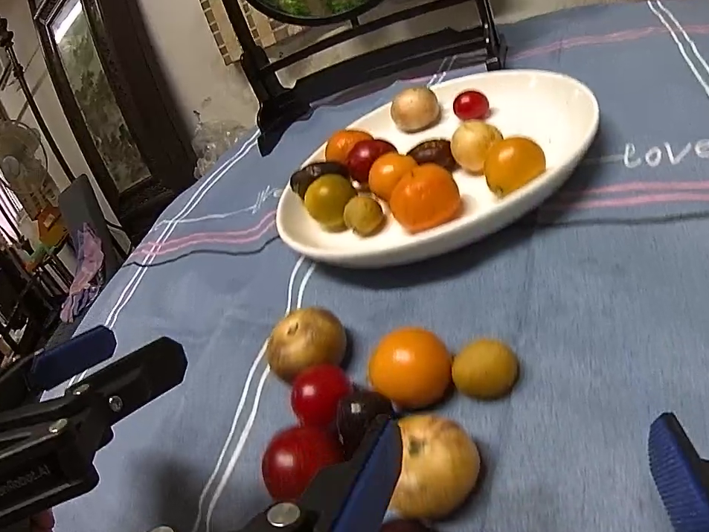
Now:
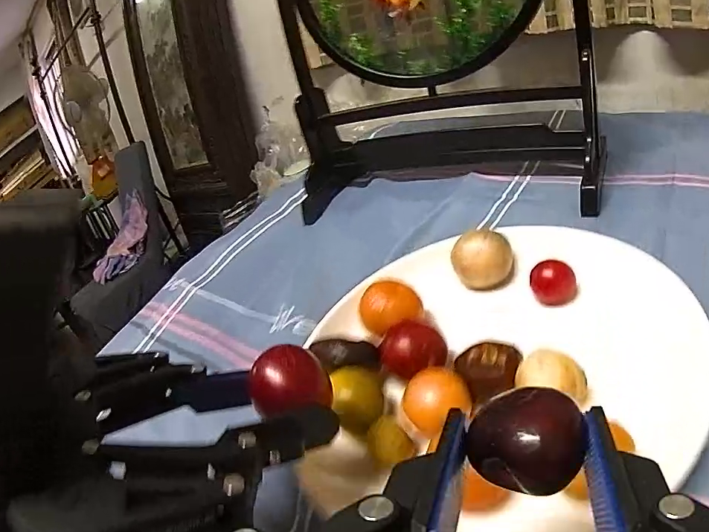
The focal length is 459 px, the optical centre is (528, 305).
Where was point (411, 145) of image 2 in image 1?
[344, 71]
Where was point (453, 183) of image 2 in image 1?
[383, 91]
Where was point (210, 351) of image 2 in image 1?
[201, 246]
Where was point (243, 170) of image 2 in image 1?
[185, 170]
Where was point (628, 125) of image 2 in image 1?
[523, 26]
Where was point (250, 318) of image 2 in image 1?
[233, 215]
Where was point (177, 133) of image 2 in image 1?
[116, 158]
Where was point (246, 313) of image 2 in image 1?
[229, 215]
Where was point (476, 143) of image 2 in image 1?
[397, 55]
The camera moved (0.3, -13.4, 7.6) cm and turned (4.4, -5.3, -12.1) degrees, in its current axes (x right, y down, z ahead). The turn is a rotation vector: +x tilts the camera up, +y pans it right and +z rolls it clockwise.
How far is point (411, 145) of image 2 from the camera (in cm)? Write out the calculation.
In image 1: (344, 71)
Lens distortion: too large to triangulate
Depth by eye ≈ 50.2 cm
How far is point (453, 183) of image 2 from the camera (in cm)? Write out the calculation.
In image 1: (383, 91)
Lens distortion: too large to triangulate
Depth by eye ≈ 50.2 cm
